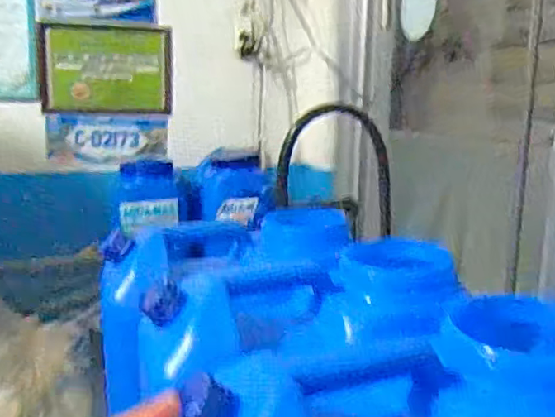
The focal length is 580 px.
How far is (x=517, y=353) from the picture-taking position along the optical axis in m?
0.409

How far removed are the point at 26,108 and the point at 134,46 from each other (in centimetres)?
30.7

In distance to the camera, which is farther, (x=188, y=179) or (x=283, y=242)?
(x=188, y=179)

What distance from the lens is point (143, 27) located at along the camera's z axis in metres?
1.457

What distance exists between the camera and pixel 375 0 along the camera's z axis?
4.768 feet

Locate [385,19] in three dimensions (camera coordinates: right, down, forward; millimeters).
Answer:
(270, -473, 1445)

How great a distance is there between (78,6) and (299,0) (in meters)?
0.555

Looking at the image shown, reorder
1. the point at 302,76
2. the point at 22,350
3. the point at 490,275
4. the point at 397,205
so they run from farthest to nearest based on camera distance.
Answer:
the point at 302,76 > the point at 22,350 > the point at 397,205 > the point at 490,275

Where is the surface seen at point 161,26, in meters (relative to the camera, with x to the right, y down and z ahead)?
(-0.295, -0.463, 1.464)

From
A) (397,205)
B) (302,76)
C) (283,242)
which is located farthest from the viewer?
(302,76)

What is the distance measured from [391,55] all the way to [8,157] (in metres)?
1.013

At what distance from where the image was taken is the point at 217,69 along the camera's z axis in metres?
1.505

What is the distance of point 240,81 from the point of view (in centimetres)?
151.5

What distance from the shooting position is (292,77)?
1574 millimetres

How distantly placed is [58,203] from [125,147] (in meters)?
0.264

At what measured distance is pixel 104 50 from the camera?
144.5 centimetres

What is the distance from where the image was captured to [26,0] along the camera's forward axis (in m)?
1.350

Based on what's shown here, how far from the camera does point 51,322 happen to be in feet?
4.817

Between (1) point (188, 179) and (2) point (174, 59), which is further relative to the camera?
(2) point (174, 59)

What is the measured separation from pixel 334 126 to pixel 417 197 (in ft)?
1.201

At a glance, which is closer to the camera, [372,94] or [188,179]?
[188,179]

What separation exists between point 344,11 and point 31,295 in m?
1.075

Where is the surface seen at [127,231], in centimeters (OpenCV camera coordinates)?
(-31.5, 4.8, 120.9)
